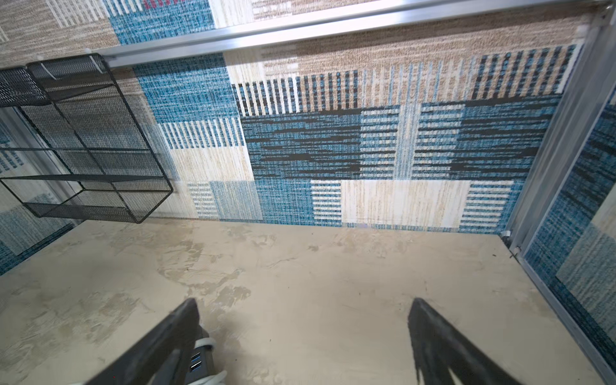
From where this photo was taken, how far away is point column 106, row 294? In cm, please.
43.4cm
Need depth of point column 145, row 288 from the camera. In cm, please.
43.5cm
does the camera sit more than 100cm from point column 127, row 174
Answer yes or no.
No
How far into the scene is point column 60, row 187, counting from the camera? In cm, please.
64.0cm
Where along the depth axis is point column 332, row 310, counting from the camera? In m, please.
0.357m
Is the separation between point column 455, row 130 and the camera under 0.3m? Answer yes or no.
No
